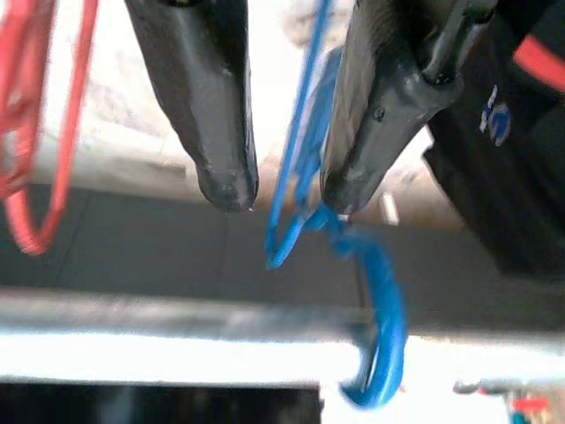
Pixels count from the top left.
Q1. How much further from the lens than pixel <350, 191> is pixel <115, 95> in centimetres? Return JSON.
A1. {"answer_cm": 79.2}

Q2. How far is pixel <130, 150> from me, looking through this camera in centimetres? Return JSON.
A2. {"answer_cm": 97.6}

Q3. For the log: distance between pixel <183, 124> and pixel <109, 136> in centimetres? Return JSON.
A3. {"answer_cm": 100.7}

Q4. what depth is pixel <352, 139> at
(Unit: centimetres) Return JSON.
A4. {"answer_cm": 7.1}

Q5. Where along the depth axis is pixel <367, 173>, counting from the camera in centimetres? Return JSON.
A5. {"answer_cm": 7.8}

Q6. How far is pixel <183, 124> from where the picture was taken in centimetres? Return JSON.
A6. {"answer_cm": 6.5}

